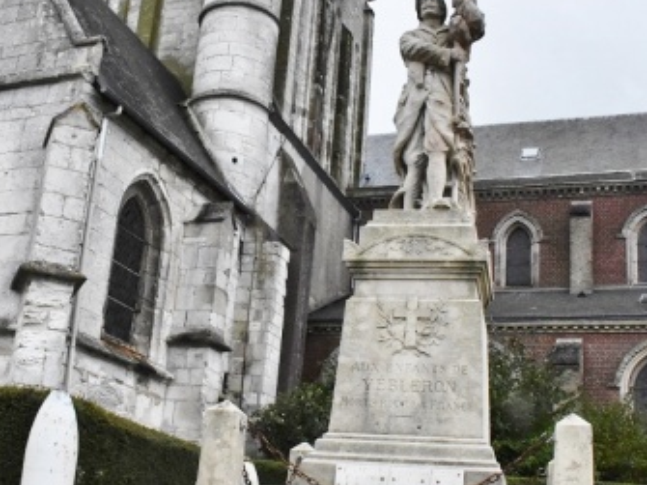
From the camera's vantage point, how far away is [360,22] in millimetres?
30807

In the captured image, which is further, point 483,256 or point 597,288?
point 597,288

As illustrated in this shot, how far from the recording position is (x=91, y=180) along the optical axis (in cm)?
1476

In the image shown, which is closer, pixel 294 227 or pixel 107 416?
pixel 107 416

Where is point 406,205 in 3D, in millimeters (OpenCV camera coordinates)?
(841, -370, 9622)

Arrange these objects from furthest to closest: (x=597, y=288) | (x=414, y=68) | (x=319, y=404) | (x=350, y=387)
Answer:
(x=597, y=288)
(x=319, y=404)
(x=414, y=68)
(x=350, y=387)

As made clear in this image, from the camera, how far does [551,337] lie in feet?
80.3

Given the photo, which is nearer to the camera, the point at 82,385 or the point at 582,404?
the point at 82,385

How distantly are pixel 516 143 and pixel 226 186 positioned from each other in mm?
14355

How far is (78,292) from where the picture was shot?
1402 cm

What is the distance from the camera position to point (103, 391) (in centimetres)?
1550

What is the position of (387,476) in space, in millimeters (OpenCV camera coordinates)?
(527, 1933, 7784)

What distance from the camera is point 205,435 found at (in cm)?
731

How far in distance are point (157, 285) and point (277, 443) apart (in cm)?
388

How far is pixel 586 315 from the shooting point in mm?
24592

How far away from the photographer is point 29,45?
15.9 meters

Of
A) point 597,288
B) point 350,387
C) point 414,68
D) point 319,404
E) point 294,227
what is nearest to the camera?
point 350,387

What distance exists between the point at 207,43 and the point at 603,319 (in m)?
12.1

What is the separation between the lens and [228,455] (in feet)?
23.9

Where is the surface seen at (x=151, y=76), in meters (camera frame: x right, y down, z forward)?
(-3.83, -3.69, 21.07)

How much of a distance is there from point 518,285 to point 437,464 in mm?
21531

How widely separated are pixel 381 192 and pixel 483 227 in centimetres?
341

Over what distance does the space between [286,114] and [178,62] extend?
3.17 meters
